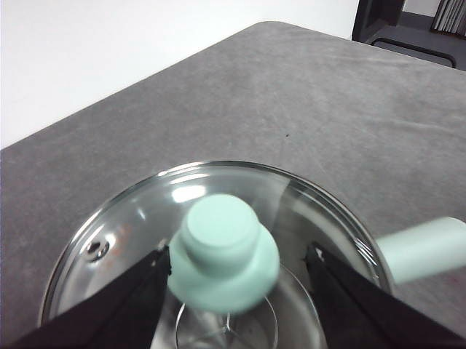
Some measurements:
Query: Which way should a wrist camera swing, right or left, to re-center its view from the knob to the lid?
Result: left
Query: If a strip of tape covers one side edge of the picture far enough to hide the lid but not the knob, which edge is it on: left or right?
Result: left
